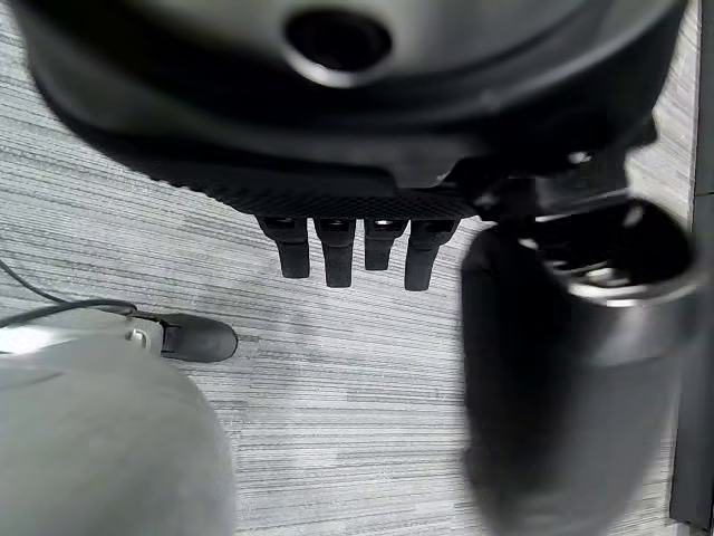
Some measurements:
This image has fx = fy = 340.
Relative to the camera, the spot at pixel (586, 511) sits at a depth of 3.8 in.
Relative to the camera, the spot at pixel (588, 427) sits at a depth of 3.4 in.
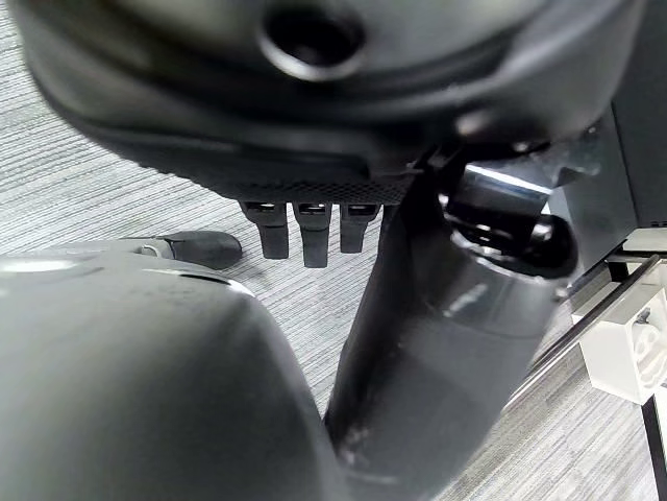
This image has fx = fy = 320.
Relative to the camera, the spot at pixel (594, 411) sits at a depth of 39.7 in.
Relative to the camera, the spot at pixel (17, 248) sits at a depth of 18.4 in.
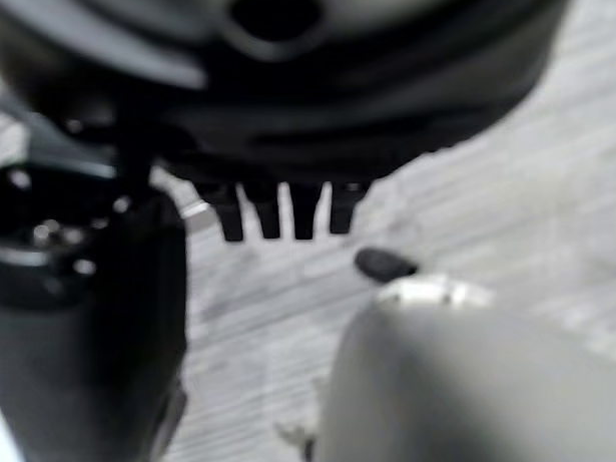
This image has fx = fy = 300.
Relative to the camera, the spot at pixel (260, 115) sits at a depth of 2.0 in.
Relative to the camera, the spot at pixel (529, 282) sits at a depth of 24.0 in.
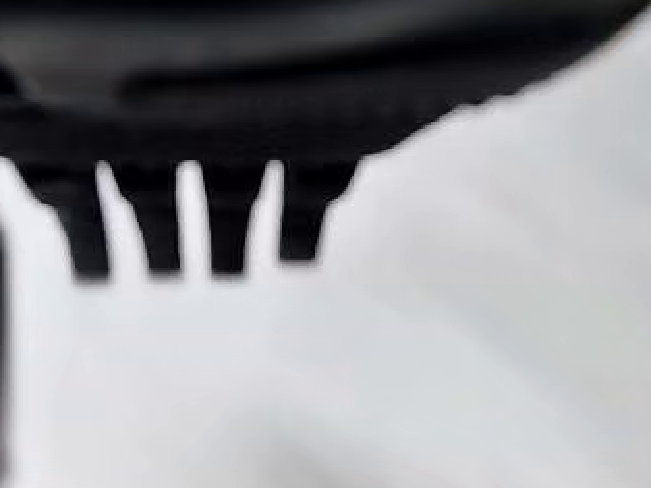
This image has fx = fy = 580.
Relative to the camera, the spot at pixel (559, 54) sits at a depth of 3.2 in.
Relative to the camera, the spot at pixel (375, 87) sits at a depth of 2.7 in.
